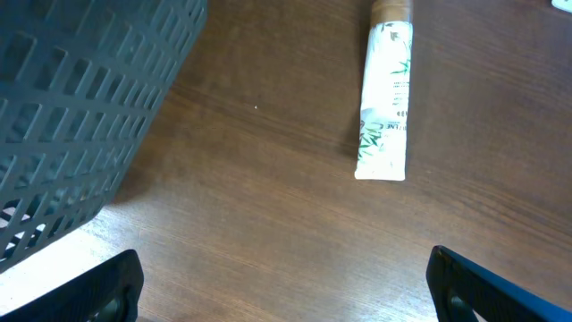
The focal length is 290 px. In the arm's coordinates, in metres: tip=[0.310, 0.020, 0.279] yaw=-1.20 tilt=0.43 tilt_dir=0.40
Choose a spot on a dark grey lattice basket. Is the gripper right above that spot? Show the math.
Dark grey lattice basket: at (94, 53)
Where the gripper would land: (289, 181)
Error right in the image: about -0.135 m
Error up in the image: about 0.105 m
Image right, in the arm's axes = (cos(yaw), sin(yaw)) = (cos(-1.20), sin(-1.20)) = (0.362, -0.932)
Image up, in the arm's axes = (-sin(yaw), cos(yaw)) = (0.932, 0.362)
Move = error right * image right + error up * image up = -0.135 * (0.362, -0.932) + 0.105 * (0.932, 0.362) = (0.049, 0.164) m
Goal = tip + move = (0.310, 0.020) + (0.049, 0.164) = (0.359, 0.184) m
Distance to move = sqrt(0.049^2 + 0.164^2) = 0.171 m
Lined up (within 0.02 m)? 0.171 >= 0.02, so no
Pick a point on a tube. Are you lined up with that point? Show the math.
Tube: at (388, 62)
Where the gripper would land: (289, 181)
Error right in the image: about 0.111 m
Error up in the image: about 0.142 m
Image right, in the arm's axes = (cos(yaw), sin(yaw)) = (cos(-1.20), sin(-1.20)) = (0.362, -0.932)
Image up, in the arm's axes = (-sin(yaw), cos(yaw)) = (0.932, 0.362)
Move = error right * image right + error up * image up = 0.111 * (0.362, -0.932) + 0.142 * (0.932, 0.362) = (0.173, -0.052) m
Goal = tip + move = (0.310, 0.020) + (0.173, -0.052) = (0.483, -0.032) m
Distance to move = sqrt(0.173^2 + (-0.052)^2) = 0.181 m
Lined up (within 0.02 m)? 0.181 >= 0.02, so no
